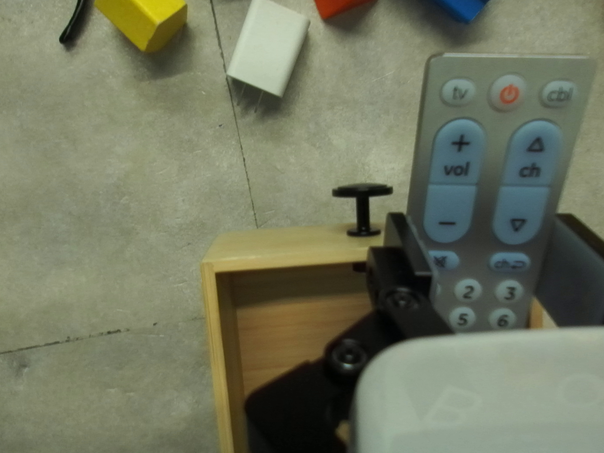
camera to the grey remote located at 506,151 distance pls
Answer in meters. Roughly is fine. Roughly 0.14 m
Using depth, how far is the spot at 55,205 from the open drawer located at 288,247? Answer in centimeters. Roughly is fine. Roughly 21 cm
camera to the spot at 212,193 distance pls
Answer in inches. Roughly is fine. Roughly 13 in
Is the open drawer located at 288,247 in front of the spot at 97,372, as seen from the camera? Yes
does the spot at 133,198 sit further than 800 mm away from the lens No
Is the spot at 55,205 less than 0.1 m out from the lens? No
